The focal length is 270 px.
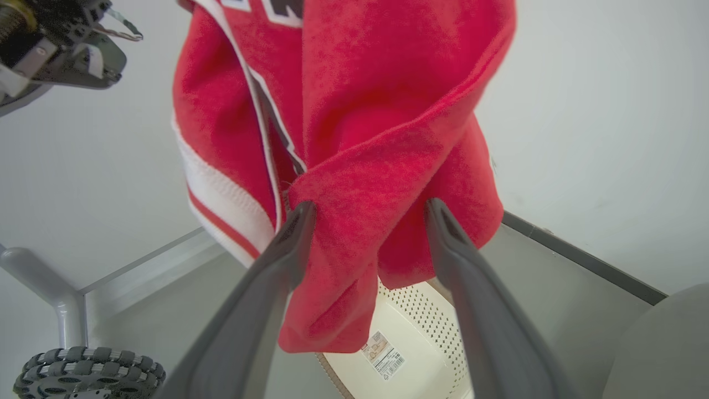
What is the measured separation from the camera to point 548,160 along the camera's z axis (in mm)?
668

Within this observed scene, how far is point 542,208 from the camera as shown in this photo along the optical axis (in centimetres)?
72.7

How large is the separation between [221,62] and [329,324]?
0.140m

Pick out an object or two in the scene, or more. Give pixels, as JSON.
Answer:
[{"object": "jersey", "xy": [376, 111]}, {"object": "basket", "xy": [409, 316]}]

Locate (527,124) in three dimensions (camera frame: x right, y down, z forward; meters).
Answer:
(0.433, -0.184, 0.668)

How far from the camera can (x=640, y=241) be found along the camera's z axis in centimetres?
59.3

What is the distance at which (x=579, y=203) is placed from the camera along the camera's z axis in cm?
65.4

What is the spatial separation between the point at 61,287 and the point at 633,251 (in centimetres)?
137.7

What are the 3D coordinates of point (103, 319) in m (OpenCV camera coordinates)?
(-0.646, 0.313, 0.685)

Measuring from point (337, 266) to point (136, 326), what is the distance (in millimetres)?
820

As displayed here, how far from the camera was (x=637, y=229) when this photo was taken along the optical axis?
58.8 centimetres

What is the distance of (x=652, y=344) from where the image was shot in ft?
1.083

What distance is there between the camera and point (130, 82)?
56.9 centimetres

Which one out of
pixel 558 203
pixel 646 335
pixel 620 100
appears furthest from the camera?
pixel 558 203

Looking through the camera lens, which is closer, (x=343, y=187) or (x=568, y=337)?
(x=343, y=187)

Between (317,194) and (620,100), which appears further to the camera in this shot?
(620,100)

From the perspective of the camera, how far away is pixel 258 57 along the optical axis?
0.346 ft

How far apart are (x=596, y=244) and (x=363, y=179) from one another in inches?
32.73
